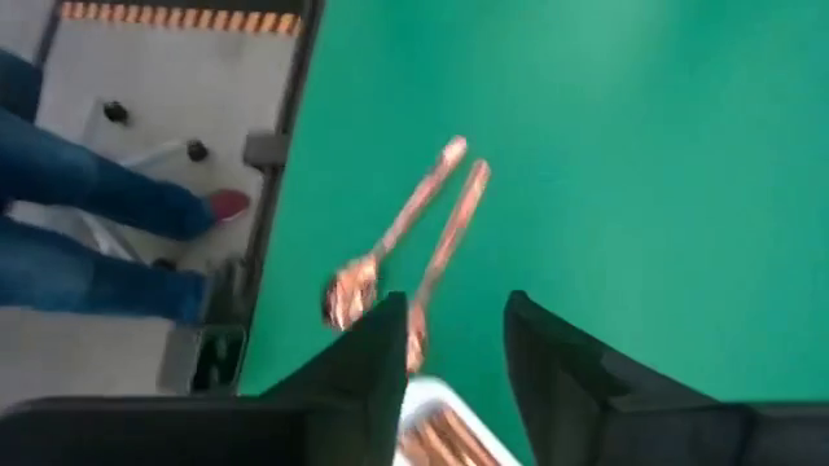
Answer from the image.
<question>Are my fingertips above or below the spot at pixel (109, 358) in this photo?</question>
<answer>Above.</answer>
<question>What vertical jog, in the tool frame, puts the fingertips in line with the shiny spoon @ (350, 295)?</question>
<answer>Down by 8.9 cm.</answer>
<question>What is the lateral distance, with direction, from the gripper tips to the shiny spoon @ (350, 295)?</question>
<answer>Left by 5.8 cm.</answer>
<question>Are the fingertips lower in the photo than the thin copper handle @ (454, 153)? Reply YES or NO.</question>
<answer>YES.</answer>
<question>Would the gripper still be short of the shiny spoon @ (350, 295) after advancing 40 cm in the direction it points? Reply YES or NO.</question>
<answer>NO.</answer>
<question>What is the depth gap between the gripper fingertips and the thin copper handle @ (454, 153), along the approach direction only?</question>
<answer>Around 20.8 cm.</answer>
